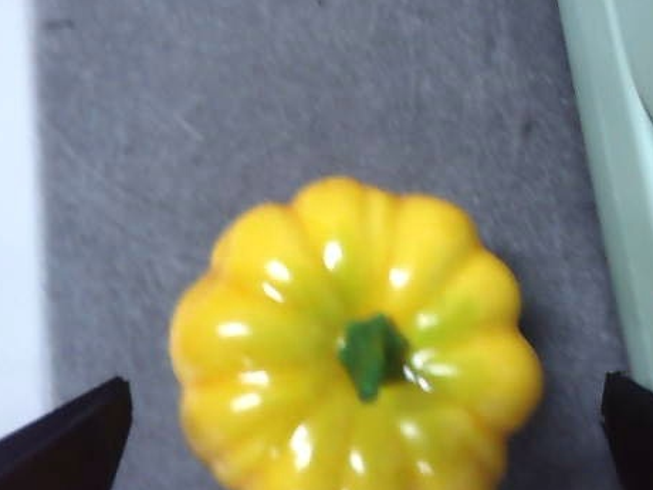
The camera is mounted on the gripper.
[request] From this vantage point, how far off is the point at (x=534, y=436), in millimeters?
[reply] 172 millimeters
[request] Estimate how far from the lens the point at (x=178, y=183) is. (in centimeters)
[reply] 18.8 centimeters
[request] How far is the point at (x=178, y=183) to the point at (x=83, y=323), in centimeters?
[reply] 4.6 centimeters
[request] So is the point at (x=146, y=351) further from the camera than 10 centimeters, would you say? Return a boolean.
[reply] true
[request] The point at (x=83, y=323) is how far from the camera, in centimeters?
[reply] 18.1 centimeters
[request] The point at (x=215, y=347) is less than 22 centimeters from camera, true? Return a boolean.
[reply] true
